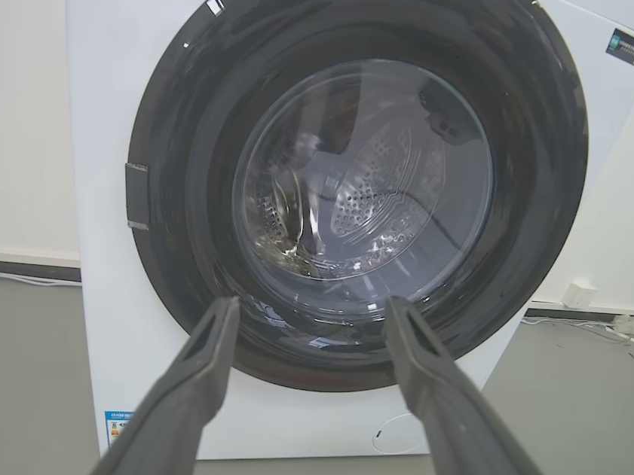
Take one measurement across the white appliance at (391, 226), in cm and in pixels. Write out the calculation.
Actual size ≈ 53.5 cm
Opposite edges: (79, 226), (570, 226)
Apparent size = 570 - 79 = 491 px
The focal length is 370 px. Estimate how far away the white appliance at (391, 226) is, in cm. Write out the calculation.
Depth = focal length · actual size / apparent size = 370 · 53.5 / 491 = 40.3 cm
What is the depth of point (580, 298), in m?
1.080
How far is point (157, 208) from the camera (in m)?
0.346
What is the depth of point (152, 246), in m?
0.360
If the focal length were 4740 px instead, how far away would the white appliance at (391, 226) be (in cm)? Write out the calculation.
Depth = focal length · actual size / apparent size = 4740 · 53.5 / 491 = 516.5 cm
